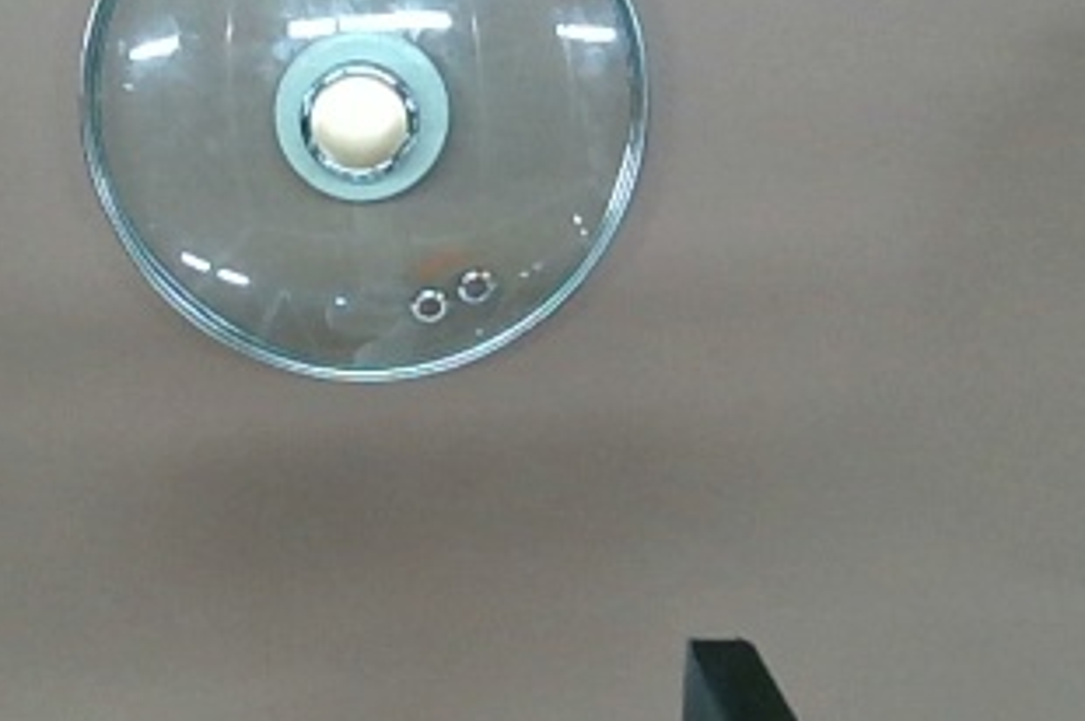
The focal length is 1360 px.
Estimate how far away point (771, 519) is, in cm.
59.4
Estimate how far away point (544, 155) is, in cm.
57.6
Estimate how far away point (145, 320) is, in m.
0.592
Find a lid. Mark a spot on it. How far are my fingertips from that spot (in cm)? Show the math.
Where the fingertips would meet: pixel (289, 675), depth ≈ 16.4 cm
Lid: pixel (369, 43), depth ≈ 55.6 cm
Forward = object depth - fingertip depth = 55.6 - 16.4 = 39.2 cm
Right of the fingertips ≈ 0.8 cm
Down from the fingertips ≈ -11.1 cm
Distance = sqrt(forward^2 + right^2 + down^2) = sqrt(39.2^2 + 0.8^2 + (-11.1)^2) = 40.7 cm
